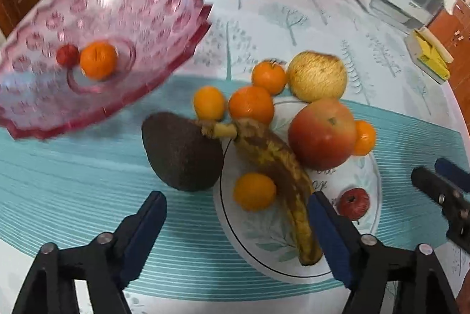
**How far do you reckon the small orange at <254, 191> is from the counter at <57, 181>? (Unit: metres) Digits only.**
0.196

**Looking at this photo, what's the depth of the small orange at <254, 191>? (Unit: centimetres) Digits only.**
17.2

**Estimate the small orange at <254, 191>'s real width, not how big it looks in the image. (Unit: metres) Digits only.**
0.037

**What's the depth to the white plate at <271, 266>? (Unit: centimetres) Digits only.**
17.2

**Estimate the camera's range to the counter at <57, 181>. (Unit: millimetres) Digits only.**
166

